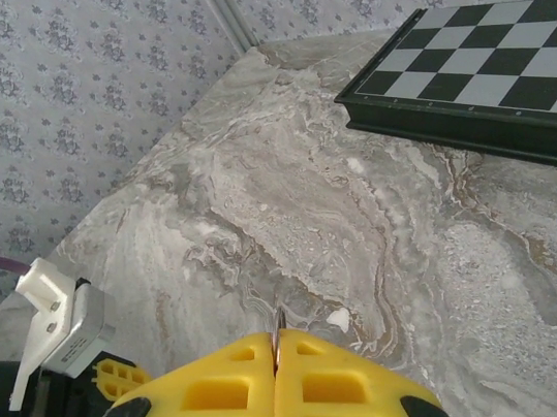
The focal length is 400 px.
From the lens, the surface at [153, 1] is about 73 cm away.
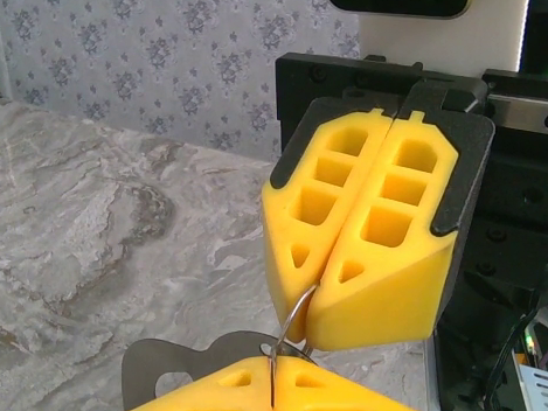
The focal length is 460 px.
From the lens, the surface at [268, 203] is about 12 cm away.
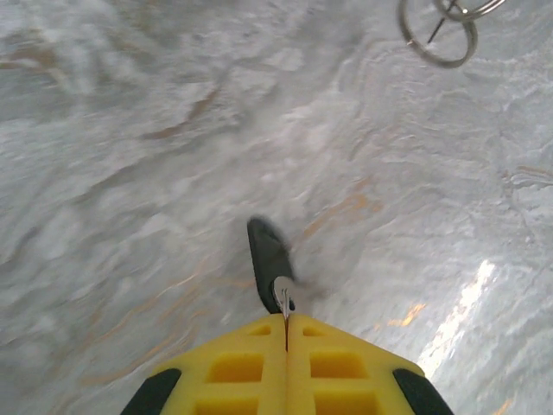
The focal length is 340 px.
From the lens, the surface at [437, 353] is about 13 cm away.
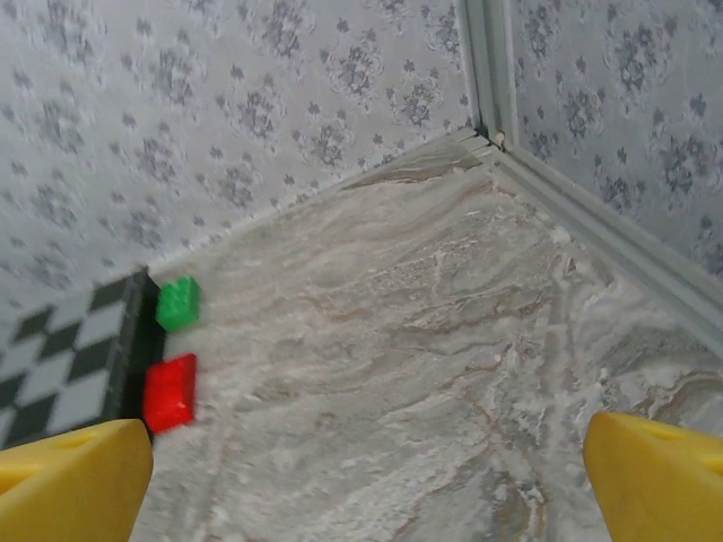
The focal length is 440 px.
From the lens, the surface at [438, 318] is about 33 cm away.
